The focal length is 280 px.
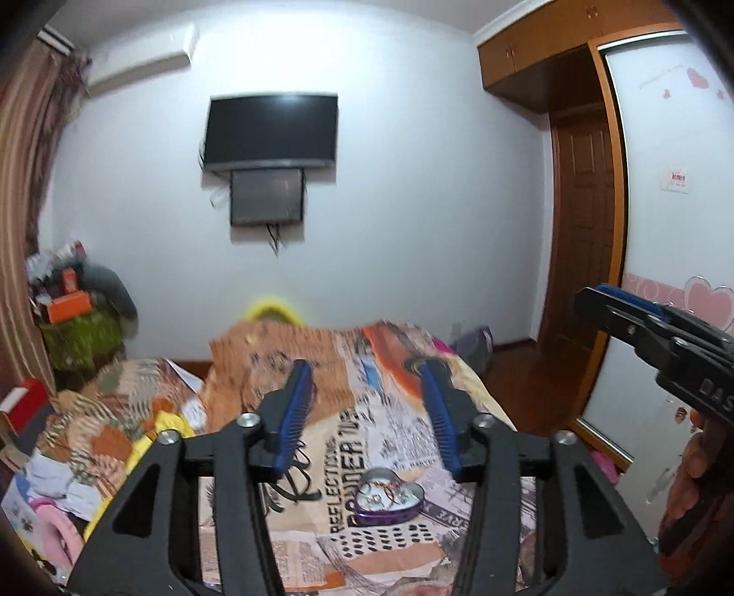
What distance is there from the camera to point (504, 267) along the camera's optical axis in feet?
6.38

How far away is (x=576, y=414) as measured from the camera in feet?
3.48

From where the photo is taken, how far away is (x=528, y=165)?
1.79 meters

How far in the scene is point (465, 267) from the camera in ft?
6.06

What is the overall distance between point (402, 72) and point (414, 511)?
2054 mm

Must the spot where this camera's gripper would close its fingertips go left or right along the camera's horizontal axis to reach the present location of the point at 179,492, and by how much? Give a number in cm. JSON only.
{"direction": "left", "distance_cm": 5.0}

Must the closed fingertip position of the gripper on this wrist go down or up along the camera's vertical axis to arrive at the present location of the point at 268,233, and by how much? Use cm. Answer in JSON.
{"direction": "up", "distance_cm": 37.6}

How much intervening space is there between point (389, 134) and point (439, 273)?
3.071 ft

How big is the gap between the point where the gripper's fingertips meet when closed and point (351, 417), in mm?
485

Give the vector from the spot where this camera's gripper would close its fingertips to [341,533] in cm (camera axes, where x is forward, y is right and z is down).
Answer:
(14.1, -3.4, 27.9)

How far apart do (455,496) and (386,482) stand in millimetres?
109

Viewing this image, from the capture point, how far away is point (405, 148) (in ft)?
5.03

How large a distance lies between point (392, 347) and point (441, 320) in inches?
40.87

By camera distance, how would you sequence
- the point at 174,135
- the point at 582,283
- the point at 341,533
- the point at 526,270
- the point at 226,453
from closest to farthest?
the point at 226,453
the point at 341,533
the point at 174,135
the point at 582,283
the point at 526,270

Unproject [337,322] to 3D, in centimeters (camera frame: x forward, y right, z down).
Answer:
(170.1, -18.1, 16.8)

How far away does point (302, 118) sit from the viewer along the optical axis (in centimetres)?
127.8

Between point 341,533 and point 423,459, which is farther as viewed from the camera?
point 423,459

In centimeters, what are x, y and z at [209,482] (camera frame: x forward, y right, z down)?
(32.8, -25.6, 30.4)

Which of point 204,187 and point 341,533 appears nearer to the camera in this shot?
point 341,533

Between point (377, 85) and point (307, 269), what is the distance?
122.7 centimetres

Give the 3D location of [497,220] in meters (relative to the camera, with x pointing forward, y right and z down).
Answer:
(1.825, 0.931, -0.539)

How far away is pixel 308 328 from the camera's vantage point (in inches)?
40.19

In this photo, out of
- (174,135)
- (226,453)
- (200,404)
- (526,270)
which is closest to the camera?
(226,453)

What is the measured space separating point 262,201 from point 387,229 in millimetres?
734

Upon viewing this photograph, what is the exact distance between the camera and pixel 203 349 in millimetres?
1496

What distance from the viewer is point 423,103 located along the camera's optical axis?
1.48m

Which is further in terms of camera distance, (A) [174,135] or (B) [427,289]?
(B) [427,289]
